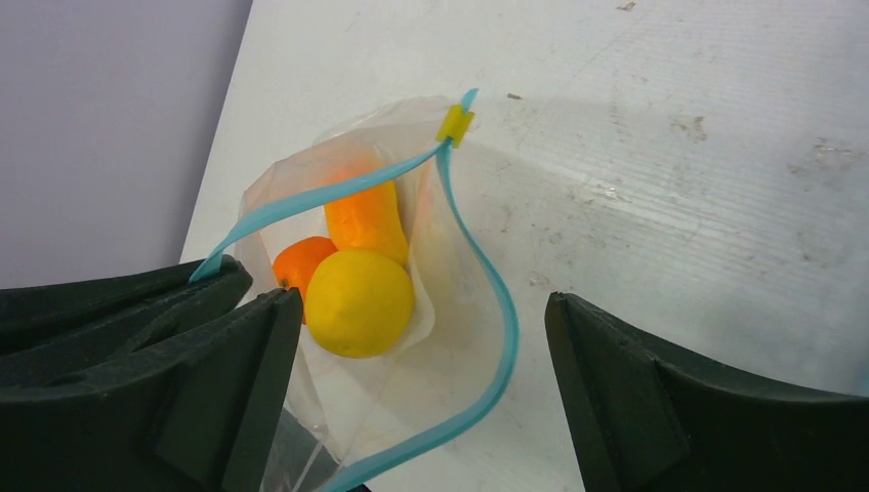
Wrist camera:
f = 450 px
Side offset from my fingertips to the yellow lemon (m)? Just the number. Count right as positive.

-0.045

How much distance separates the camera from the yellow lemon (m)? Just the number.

0.302

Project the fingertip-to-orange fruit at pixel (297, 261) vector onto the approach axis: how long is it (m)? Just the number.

0.135

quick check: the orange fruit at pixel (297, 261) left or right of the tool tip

left

